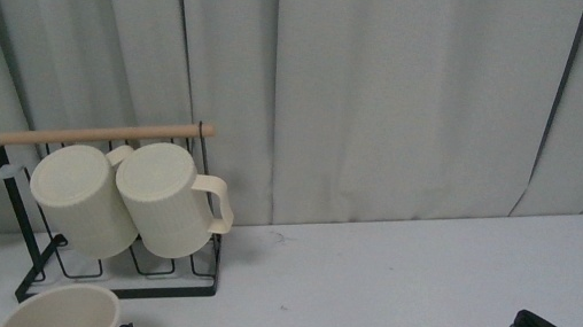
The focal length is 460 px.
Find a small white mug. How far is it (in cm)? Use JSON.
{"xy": [74, 181], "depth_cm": 41.5}
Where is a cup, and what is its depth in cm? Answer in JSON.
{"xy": [163, 189], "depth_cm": 41.1}
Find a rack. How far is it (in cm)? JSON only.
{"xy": [199, 282], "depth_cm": 52.4}
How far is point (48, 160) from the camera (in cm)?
43.1
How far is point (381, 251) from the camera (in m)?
0.578
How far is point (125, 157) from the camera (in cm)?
43.6
